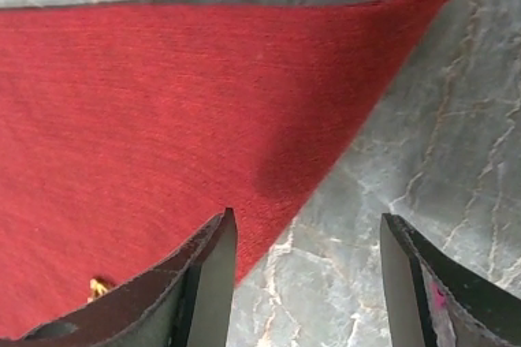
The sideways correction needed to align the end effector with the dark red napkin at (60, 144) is 121 millimetres to the left.
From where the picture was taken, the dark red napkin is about 259 millimetres away.
